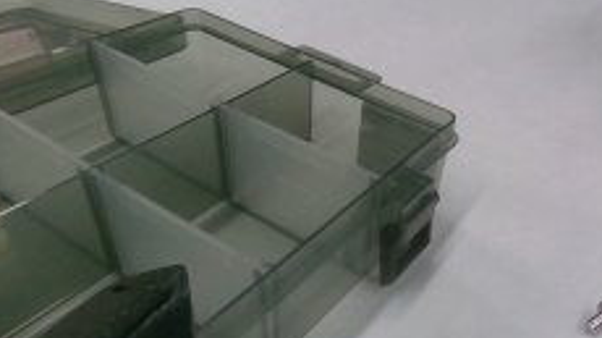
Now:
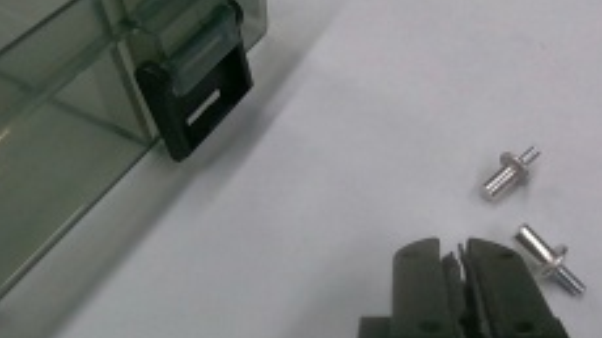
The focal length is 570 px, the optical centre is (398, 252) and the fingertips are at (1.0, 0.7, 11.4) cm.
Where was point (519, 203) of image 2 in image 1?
out of view
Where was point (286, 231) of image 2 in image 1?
out of view
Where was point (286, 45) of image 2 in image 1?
[445, 217]
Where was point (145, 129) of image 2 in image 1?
[364, 264]
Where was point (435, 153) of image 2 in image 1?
[551, 298]
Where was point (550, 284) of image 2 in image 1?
out of view
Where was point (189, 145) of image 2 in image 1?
[394, 277]
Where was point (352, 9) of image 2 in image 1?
[487, 195]
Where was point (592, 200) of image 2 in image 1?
out of view
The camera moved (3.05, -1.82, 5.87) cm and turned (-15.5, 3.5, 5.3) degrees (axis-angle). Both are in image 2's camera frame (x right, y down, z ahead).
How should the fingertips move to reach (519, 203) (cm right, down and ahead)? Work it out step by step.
Same point in image 1: out of view, so can't triangulate
Estimated depth ≈ 13.3 cm
Right of the camera = (x − centre x) × depth / focal length = (519 − 398) × 13.3 / 570 = 2.8 cm
Down from the camera = (y − centre y) × depth / focal length = (203 − 252) × 13.3 / 570 = -1.1 cm
From the fingertips = (right, down, depth) − fingertips = (2.8, -1.1, 13.3) − (1.0, 0.7, 11.4) = (1.8, -1.8, 1.9) cm
Between the fingers? no
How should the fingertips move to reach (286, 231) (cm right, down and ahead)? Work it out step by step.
Same point in image 1: out of view, so can't triangulate
Estimated depth ≈ 12.1 cm
Right of the camera = (x − centre x) × depth / focal length = (286 − 398) × 12.1 / 570 = -2.4 cm
Down from the camera = (y − centre y) × depth / focal length = (231 − 252) × 12.1 / 570 = -0.4 cm
From the fingertips = (right, down, depth) − fingertips = (-2.4, -0.4, 12.1) − (1.0, 0.7, 11.4) = (-3.4, -1.1, 0.7) cm
Between the fingers? maybe
